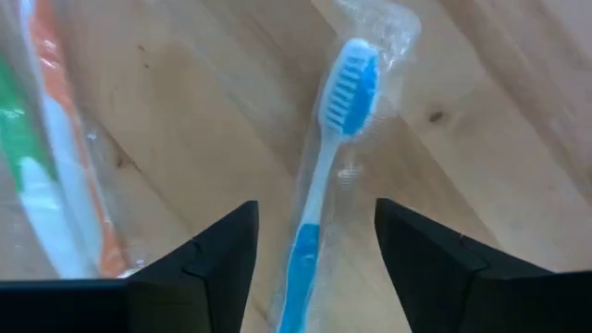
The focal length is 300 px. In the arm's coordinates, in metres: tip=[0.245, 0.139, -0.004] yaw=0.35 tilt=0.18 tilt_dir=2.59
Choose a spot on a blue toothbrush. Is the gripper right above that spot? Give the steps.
Blue toothbrush: at (324, 157)
Going straight down, the gripper lands at: (323, 208)
Gap right in the picture ≈ 0.000 m
Gap up in the picture ≈ 0.019 m
Picture right, in the arm's axes = (cos(yaw), sin(yaw)) = (cos(0.35), sin(0.35)) = (0.939, 0.343)
Picture up, in the arm's axes = (-sin(yaw), cos(yaw)) = (-0.343, 0.939)
Move = gap right * picture right + gap up * picture up = 0.000 * (0.939, 0.343) + 0.019 * (-0.343, 0.939) = (-0.007, 0.018) m
Goal = tip + move = (0.245, 0.139) + (-0.007, 0.018) = (0.238, 0.157) m
Distance to move = sqrt((-0.007)^2 + 0.018^2) = 0.019 m
Lined up (within 0.02 m)? 0.019 < 0.02, so yes
